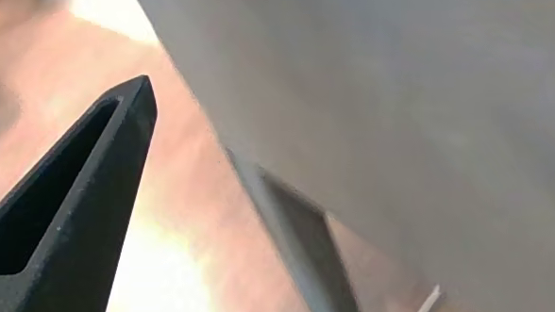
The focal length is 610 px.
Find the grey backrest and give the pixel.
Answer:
[415, 51]

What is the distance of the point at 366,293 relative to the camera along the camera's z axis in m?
0.992

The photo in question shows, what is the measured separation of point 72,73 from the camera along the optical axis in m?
1.900

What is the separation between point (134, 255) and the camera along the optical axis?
50.19 inches

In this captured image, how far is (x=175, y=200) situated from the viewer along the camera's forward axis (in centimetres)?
132.2

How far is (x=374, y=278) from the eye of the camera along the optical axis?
0.991 metres

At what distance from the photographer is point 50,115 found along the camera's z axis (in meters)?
1.774
